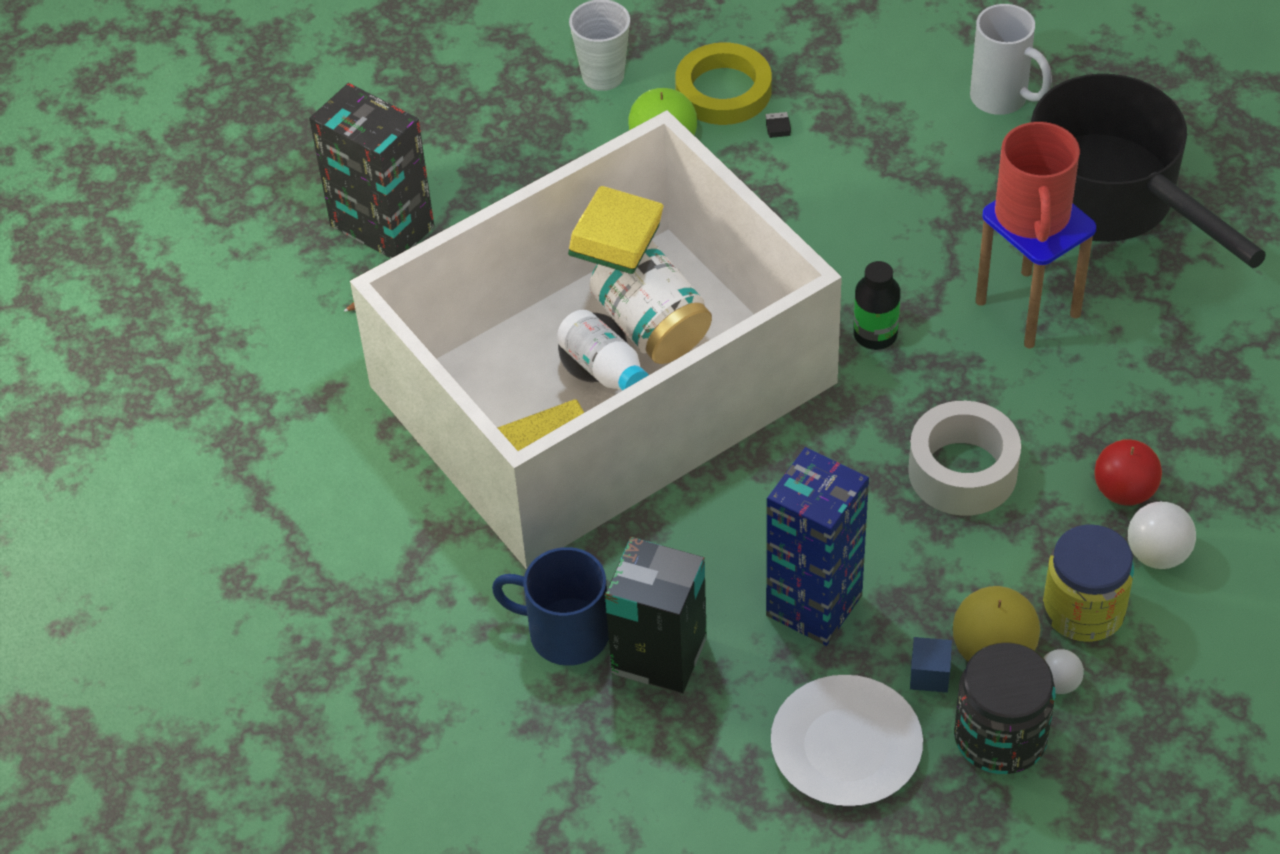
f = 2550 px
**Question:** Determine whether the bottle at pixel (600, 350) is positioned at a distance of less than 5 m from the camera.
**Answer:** yes

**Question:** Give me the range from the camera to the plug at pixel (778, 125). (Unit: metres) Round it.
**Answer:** roughly 2.9 m

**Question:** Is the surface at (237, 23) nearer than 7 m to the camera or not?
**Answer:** yes

